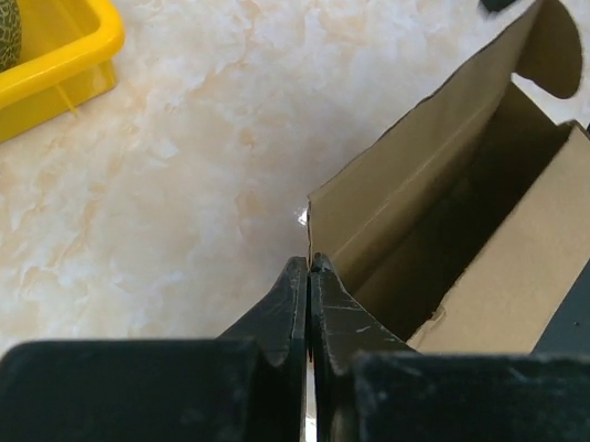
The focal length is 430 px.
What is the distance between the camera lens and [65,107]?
0.282m

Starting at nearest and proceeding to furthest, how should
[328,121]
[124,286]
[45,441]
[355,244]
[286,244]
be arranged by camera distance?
[45,441]
[355,244]
[124,286]
[286,244]
[328,121]

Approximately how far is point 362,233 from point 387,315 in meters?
0.113

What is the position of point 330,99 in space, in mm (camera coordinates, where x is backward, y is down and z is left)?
(-323, -92, -27)

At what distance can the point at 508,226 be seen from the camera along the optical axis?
0.194 metres

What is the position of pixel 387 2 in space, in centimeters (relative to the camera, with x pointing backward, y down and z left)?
(-35.8, -18.6, -7.9)

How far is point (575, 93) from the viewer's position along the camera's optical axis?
219 mm

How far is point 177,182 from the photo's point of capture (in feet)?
0.947

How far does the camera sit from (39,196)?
0.896ft

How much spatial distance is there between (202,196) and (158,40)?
126 mm

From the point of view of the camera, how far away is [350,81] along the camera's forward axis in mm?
330

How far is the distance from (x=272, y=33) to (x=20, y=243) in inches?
8.99

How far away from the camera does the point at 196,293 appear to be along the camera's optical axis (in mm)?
271

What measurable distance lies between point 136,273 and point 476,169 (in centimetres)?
23.9

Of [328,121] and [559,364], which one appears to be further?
[328,121]

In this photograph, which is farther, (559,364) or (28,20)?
(28,20)

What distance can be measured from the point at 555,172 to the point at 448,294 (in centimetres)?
9.6

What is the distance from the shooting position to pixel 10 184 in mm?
272

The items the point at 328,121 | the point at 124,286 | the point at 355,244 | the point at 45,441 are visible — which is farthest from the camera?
the point at 328,121

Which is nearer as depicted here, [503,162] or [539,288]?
[539,288]

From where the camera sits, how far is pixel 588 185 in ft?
0.709

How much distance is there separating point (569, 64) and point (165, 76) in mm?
253

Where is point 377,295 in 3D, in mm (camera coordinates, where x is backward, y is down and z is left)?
(-274, 48, -53)
